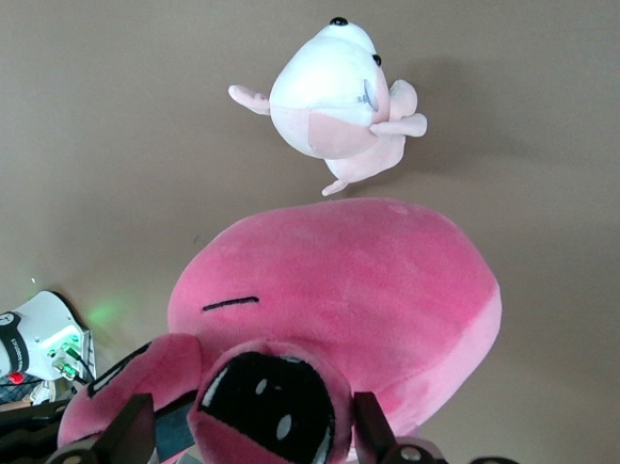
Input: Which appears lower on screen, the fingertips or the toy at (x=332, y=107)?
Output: The fingertips are lower in the picture.
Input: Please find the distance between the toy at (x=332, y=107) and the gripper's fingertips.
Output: Something like 24.2 centimeters.
